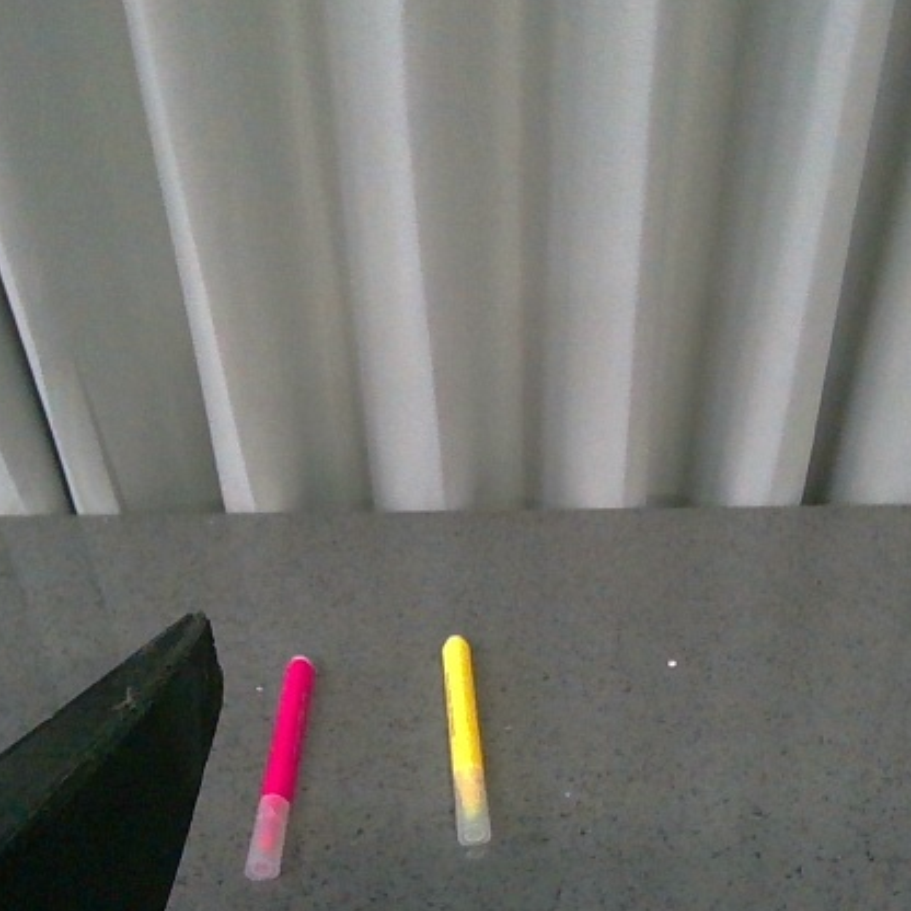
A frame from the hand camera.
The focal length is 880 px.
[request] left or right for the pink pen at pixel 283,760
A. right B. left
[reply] B
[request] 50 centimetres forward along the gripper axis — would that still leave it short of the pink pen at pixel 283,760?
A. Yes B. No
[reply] B
